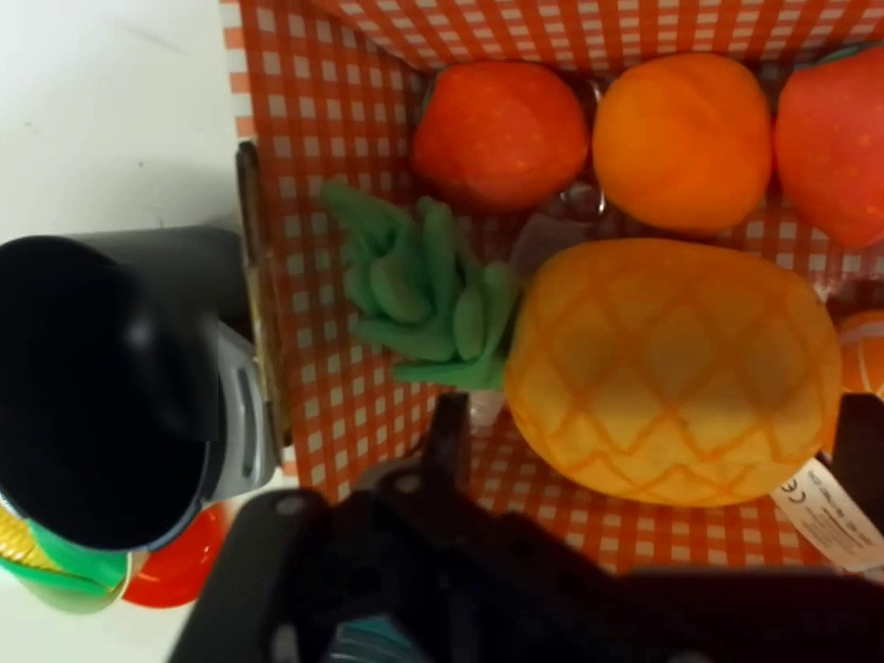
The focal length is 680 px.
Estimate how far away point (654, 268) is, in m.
0.186
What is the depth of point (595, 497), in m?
0.227
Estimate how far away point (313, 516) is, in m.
0.106
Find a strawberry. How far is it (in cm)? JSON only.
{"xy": [871, 142], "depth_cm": 18.3}
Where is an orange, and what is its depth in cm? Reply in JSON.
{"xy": [683, 142], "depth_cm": 19.5}
